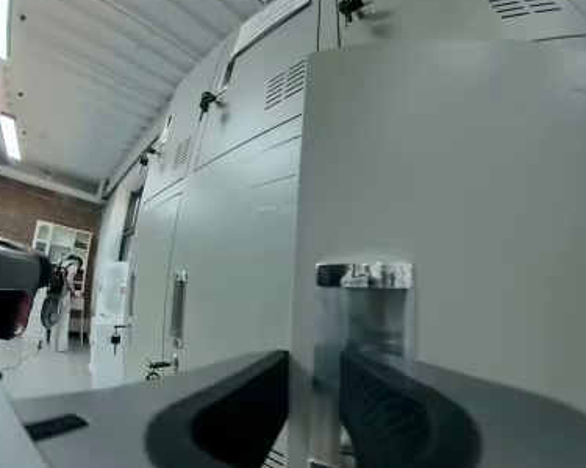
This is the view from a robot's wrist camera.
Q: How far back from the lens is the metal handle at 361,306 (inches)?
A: 4.1 in.
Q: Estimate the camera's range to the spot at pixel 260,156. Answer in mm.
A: 276 mm.
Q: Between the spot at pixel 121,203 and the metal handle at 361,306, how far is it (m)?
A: 4.340 m.
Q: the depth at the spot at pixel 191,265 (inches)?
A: 12.7 in.
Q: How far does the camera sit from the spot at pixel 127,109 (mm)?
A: 2136 mm.
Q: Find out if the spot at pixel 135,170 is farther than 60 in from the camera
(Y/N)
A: Y.
